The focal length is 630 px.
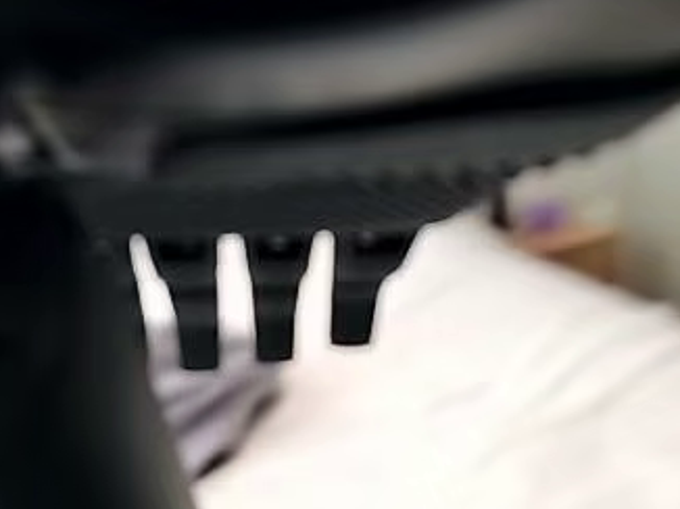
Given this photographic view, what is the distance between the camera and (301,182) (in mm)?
66

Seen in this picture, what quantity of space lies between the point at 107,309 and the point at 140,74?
0.024 meters

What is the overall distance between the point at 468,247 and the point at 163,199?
814mm

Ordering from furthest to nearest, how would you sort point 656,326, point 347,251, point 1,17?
point 656,326 > point 347,251 > point 1,17

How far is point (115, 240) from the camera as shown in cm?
7.1

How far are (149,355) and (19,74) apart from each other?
32mm

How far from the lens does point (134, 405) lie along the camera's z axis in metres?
0.063

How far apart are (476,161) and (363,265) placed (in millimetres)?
51

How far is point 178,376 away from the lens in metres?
0.363

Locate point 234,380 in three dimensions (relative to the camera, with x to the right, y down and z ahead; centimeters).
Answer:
(-6.8, 8.0, 38.9)

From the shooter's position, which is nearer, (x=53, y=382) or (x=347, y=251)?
(x=53, y=382)

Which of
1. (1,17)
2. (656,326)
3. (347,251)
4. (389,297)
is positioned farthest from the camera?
(389,297)

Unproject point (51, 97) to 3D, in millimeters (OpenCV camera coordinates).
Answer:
(-23, -12, 51)

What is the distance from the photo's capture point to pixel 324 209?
0.073m

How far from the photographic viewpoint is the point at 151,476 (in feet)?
0.206

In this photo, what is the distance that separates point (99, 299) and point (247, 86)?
2.6 cm

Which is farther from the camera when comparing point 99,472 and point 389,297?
point 389,297

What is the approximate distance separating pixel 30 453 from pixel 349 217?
4.4 cm

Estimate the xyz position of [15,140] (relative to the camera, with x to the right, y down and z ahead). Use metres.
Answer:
(-0.027, -0.009, 0.053)

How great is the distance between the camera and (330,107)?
2.22 inches

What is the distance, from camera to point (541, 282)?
0.574 metres

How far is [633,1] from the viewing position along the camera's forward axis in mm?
55
